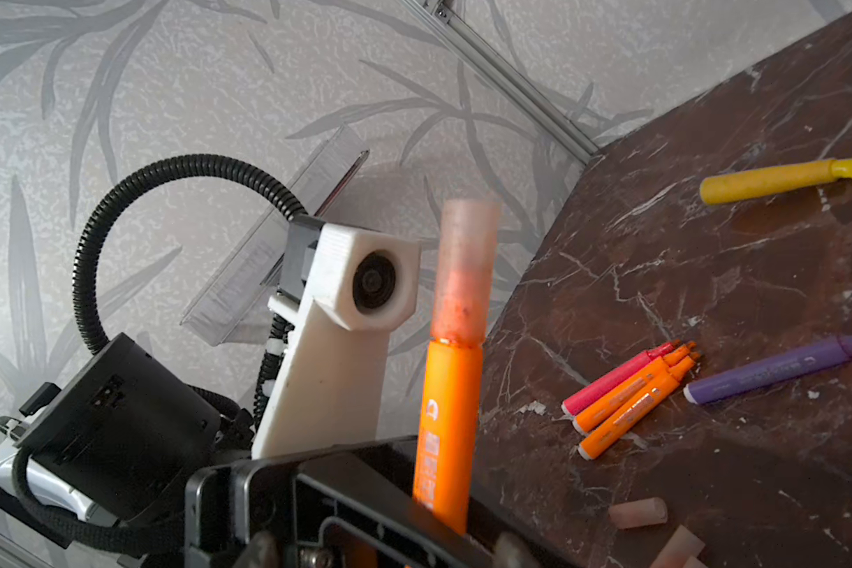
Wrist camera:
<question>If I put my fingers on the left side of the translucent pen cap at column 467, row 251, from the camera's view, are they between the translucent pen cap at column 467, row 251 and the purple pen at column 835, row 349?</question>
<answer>no</answer>
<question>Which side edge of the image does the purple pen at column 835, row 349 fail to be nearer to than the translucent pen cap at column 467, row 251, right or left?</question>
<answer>left</answer>
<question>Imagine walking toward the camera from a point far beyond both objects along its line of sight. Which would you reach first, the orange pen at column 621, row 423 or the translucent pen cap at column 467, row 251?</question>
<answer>the orange pen</answer>
